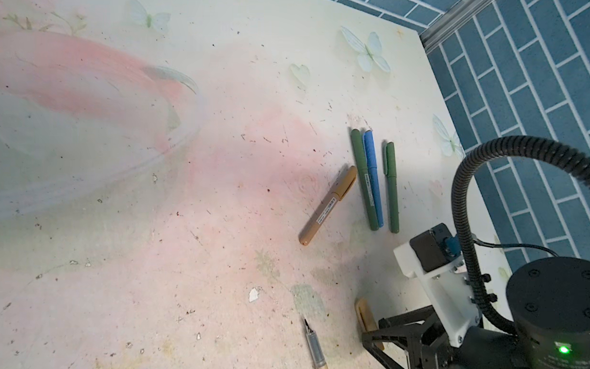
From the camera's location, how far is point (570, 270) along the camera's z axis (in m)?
0.196

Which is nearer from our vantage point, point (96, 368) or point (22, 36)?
point (96, 368)

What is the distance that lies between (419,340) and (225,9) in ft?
1.339

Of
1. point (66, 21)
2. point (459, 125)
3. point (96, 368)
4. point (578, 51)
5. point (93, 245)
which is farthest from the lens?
point (459, 125)

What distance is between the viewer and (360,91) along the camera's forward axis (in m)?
0.522

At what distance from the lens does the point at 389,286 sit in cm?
41.1

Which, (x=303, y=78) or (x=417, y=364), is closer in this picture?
(x=417, y=364)

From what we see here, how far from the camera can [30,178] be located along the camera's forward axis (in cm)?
24.1

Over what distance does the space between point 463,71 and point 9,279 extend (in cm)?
81.1

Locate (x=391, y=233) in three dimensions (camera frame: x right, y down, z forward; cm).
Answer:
(13.6, 6.6, 44.9)

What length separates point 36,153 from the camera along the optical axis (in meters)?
0.249

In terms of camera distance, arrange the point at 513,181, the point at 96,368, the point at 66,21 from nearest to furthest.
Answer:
the point at 96,368
the point at 66,21
the point at 513,181

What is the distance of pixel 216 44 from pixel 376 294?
341 mm

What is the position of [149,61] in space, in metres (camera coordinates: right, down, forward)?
(-0.146, -0.114, 0.329)

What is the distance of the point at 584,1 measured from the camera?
1.812 feet

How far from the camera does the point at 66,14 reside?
30.0cm

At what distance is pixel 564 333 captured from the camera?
17.1cm

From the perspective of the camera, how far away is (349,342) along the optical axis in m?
0.347

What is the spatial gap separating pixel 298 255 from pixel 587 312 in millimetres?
236

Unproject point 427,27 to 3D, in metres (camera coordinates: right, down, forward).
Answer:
(0.299, -0.329, 0.735)

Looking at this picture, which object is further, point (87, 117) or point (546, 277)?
point (87, 117)

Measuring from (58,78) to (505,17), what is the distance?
29.64 inches

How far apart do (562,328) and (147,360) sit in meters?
0.273
